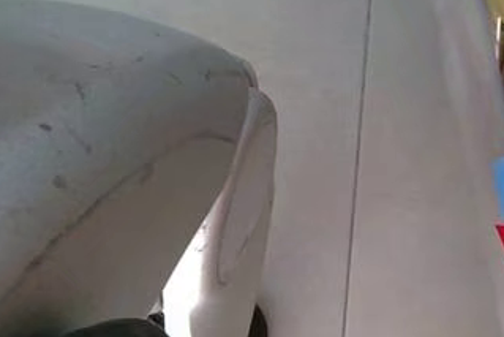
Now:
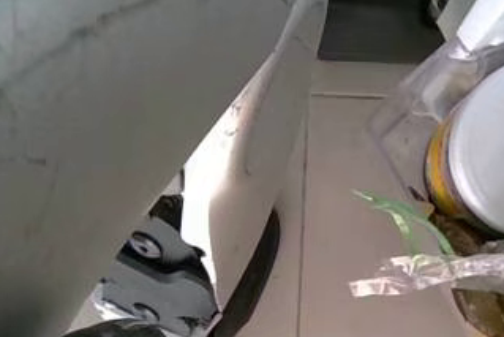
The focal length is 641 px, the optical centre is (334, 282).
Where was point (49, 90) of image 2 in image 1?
moved
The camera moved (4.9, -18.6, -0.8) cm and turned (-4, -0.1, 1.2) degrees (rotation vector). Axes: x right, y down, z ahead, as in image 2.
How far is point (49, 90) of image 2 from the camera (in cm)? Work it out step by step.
Same point in image 1: it moved, so can't triangulate
Depth by eye ~ 7.4 cm
